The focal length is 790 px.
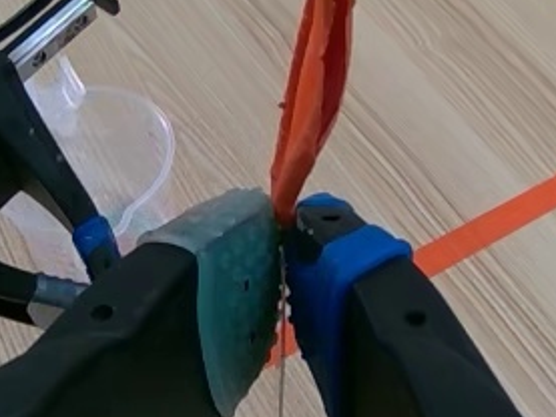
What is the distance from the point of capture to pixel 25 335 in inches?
17.87

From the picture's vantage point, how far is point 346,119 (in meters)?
0.534

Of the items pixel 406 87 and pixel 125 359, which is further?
pixel 406 87

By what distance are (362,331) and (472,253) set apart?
39.5cm

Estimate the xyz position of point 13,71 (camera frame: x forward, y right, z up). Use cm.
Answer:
(26.2, -8.5, 4.4)

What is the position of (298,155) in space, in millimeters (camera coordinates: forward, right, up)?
(112, 3, 8)

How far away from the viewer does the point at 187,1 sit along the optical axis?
1.984 ft

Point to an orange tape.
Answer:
(318, 31)

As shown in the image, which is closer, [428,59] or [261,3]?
[428,59]

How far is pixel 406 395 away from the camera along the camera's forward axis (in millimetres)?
77

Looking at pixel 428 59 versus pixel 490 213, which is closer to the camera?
pixel 490 213

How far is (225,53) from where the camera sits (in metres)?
0.572

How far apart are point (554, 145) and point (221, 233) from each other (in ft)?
1.493

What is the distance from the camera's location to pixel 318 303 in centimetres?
10.6

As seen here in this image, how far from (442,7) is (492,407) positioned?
1.836ft

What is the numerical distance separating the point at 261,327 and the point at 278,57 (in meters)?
0.465

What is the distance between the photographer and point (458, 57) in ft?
1.852

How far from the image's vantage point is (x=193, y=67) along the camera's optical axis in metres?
0.565
